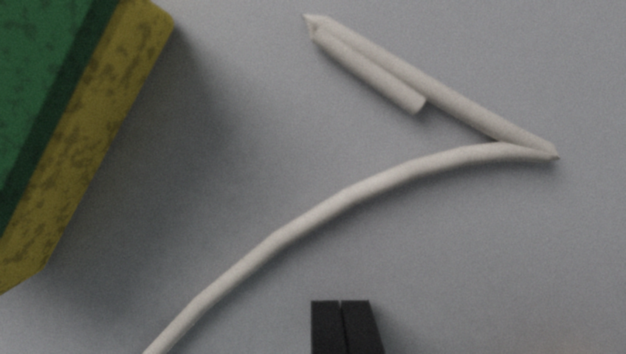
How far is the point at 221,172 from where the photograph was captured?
0.095 m

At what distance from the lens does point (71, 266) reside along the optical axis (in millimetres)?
101

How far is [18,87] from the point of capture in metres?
0.059

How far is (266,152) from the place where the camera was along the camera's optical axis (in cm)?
9.4

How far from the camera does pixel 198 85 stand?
0.294 feet

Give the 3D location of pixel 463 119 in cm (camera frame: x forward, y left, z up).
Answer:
(8.9, -4.2, 1.6)

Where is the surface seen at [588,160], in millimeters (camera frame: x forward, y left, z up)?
(96, -83, 5)

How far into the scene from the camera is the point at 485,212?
0.099 m

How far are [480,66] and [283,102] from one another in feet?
0.186

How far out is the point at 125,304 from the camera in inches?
4.11

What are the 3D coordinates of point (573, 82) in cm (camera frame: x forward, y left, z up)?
(9.1, -7.5, 2.7)

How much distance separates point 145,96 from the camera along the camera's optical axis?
0.090 meters

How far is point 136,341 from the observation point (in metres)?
0.108
